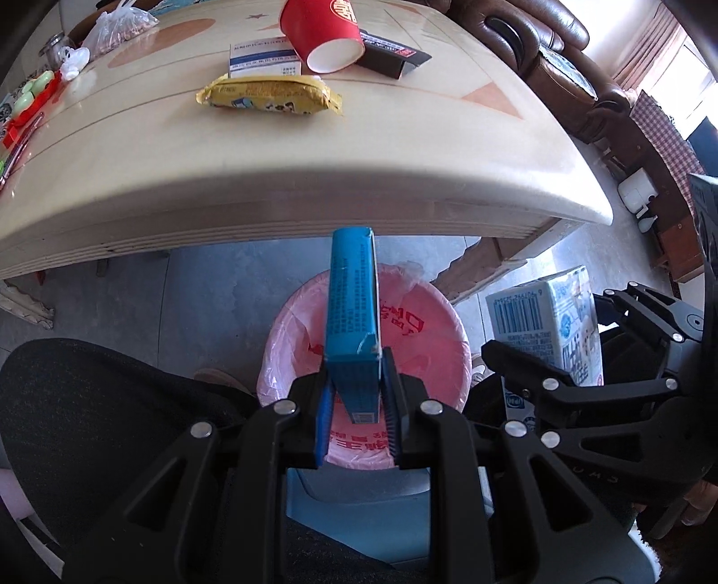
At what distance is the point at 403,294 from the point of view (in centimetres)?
38.0

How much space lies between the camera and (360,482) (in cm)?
36.8

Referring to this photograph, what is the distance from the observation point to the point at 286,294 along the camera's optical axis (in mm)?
604

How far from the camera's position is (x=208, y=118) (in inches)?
6.22

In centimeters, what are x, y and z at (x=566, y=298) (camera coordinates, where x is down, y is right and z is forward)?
(0.4, 10.0, 10.6)

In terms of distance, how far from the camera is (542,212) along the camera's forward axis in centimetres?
22.4

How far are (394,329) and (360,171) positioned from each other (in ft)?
1.181

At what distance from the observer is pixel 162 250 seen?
0.575 m

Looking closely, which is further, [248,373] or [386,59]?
[248,373]

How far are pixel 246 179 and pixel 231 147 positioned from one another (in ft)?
0.095

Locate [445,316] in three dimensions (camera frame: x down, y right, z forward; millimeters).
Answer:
(38, 116, 357)

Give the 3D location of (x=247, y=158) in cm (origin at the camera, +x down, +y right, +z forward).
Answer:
(-8.2, -7.0, 15.0)

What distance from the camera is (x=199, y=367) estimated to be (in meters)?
0.511

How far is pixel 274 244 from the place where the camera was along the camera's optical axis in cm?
63.7

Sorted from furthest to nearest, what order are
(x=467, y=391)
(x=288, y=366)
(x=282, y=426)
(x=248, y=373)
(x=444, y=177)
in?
(x=248, y=373) → (x=288, y=366) → (x=467, y=391) → (x=444, y=177) → (x=282, y=426)

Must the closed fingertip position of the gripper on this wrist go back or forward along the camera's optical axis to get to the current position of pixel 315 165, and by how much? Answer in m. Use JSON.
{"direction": "forward", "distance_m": 0.028}

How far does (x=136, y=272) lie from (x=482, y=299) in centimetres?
92.0

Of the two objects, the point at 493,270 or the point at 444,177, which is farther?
the point at 493,270

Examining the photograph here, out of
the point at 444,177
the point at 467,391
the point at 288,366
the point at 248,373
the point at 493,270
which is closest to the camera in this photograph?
the point at 444,177

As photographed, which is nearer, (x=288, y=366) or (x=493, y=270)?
(x=288, y=366)

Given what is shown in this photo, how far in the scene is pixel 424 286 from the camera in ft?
1.167

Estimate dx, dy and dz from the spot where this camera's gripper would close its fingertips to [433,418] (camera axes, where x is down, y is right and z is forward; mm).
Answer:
(2, 21, -60)

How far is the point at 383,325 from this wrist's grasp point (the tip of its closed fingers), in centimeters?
37.1

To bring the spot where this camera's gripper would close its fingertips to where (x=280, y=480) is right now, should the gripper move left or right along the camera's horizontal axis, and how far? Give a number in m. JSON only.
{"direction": "left", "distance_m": 0.018}

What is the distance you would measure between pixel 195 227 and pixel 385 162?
0.487 feet

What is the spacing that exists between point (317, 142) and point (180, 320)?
56.0 centimetres

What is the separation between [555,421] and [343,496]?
1.234ft
